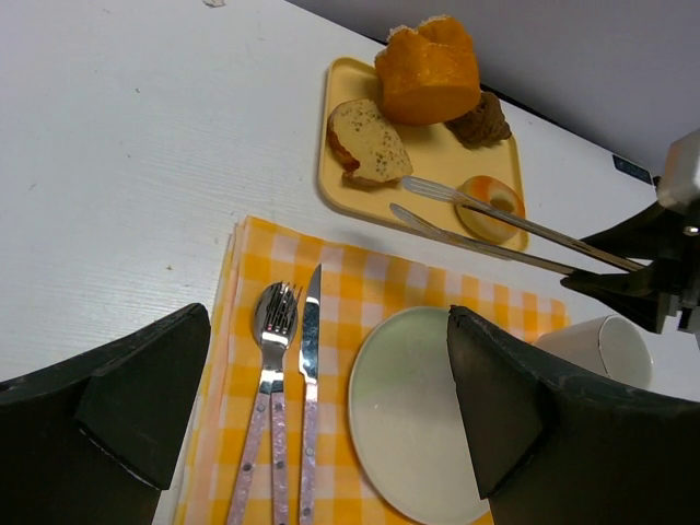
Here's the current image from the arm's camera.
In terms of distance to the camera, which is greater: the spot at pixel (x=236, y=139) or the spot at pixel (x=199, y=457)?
The spot at pixel (x=236, y=139)
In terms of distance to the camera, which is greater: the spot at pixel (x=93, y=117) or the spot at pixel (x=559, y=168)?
The spot at pixel (x=559, y=168)
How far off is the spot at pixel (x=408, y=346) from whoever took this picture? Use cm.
Around 44.6 cm
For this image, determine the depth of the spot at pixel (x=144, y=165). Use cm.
Around 39.9 cm
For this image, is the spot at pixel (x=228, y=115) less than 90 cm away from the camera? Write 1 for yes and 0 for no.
1
